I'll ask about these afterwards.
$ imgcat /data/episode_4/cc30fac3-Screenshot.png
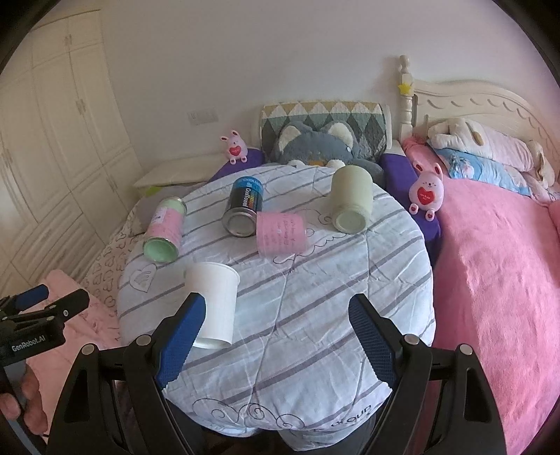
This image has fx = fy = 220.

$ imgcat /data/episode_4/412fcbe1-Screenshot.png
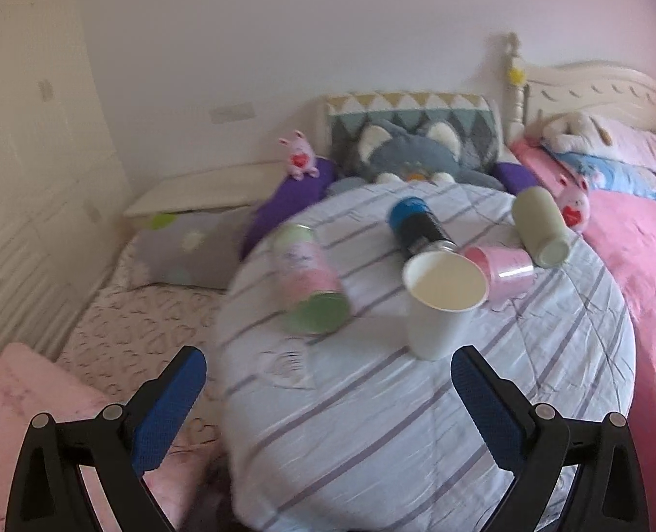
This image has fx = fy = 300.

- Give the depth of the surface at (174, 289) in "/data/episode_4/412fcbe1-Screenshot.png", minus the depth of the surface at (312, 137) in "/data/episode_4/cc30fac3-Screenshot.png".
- 164 mm
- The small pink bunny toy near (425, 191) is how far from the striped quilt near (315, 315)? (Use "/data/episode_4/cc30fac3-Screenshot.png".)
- 513 mm
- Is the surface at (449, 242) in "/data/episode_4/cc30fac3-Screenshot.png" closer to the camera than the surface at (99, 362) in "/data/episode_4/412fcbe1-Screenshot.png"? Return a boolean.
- true
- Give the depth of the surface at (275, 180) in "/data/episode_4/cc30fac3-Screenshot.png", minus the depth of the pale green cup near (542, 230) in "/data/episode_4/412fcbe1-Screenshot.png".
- 177 mm
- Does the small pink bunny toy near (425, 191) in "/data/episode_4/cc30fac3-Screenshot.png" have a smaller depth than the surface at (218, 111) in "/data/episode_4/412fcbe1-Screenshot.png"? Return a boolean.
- true
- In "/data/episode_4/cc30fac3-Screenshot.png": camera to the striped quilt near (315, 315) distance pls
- 237 mm
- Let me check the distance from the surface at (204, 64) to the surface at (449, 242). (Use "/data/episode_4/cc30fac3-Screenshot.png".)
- 1588 mm
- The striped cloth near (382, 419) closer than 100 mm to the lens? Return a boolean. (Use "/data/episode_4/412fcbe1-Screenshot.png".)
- false
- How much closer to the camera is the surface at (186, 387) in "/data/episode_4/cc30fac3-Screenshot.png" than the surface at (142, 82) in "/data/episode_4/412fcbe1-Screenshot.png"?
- 1007 mm
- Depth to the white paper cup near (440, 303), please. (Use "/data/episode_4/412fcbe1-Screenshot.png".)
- 216 mm
